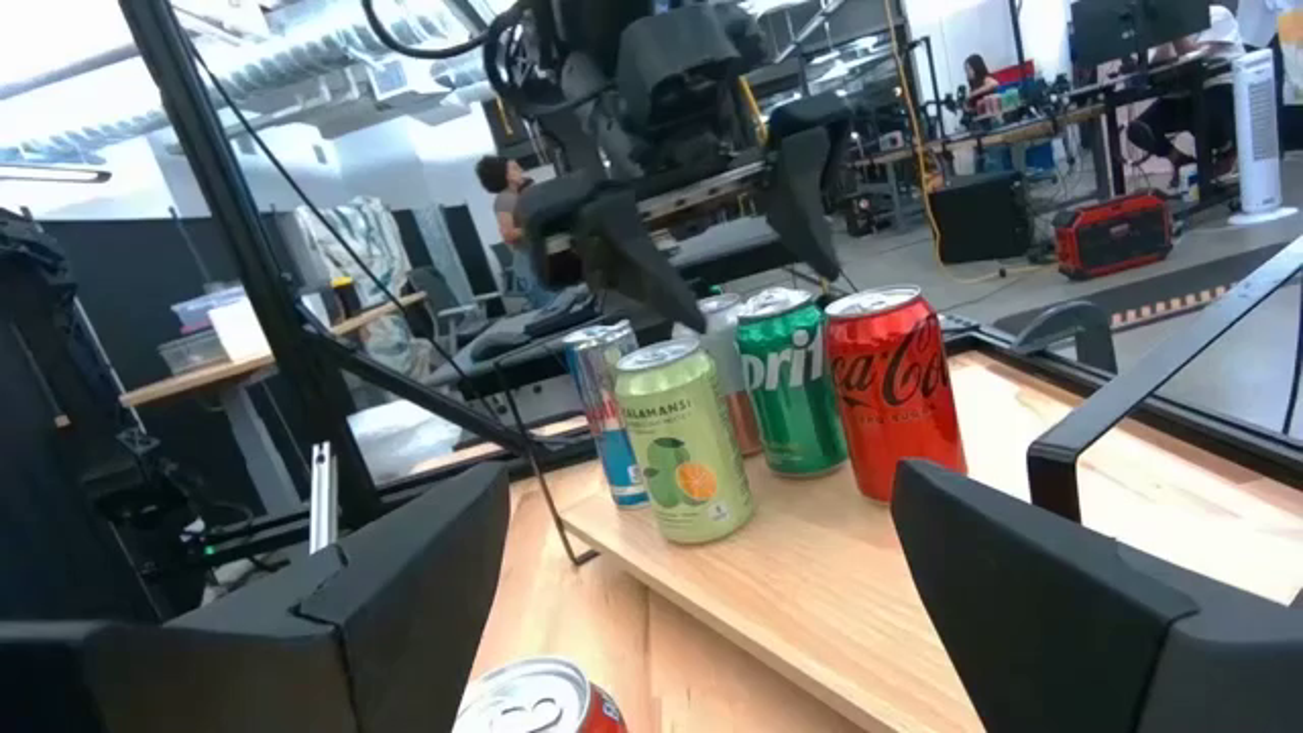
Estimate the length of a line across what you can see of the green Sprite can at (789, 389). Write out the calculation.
Actual span ≈ 13.3 cm
Endpoints: (773, 287), (803, 474)
Span in pixels = √((803 - 773)² + (474 - 287)²) = 189 px
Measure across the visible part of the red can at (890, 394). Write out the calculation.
Actual span ≈ 6.2 cm
Endpoints: (839, 404), (949, 384)
Span in pixels = √((949 - 839)² + (404 - 384)²) = 112 px
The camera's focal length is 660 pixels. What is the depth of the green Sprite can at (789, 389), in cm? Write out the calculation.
Depth = focal length × actual span / span in pixels = 660 × 13.3 / 189 = 46.4 cm
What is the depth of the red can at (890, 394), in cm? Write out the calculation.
Depth = focal length × actual span / span in pixels = 660 × 6.2 / 112 = 36.5 cm
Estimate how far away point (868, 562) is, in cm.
35.8
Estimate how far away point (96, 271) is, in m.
2.407
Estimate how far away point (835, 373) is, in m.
0.394
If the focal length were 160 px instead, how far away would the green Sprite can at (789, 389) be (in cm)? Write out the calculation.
Depth = focal length × actual span / span in pixels = 160 × 13.3 / 189 = 11.3 cm
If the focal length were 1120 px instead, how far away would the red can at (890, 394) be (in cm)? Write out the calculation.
Depth = focal length × actual span / span in pixels = 1120 × 6.2 / 112 = 62.0 cm
